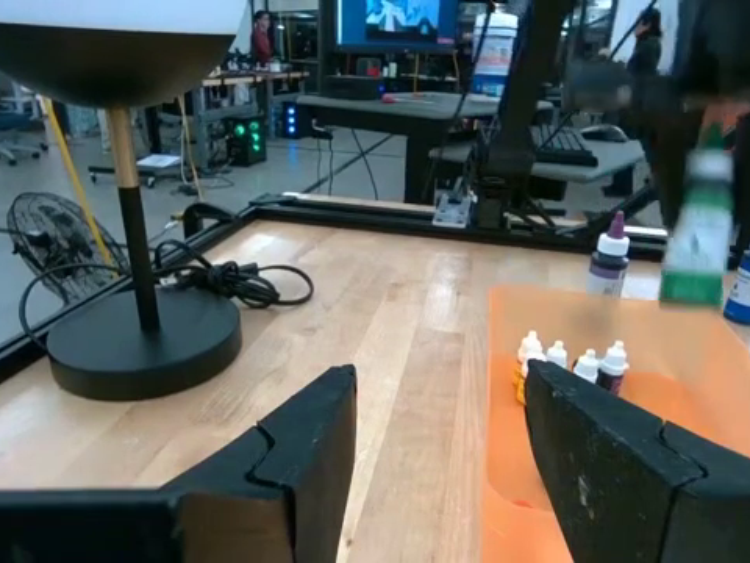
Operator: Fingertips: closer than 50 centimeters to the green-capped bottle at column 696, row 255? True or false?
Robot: True.
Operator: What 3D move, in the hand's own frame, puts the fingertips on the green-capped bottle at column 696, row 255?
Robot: Right by 17.7 centimeters, then down by 3.2 centimeters, then forward by 20.0 centimeters.
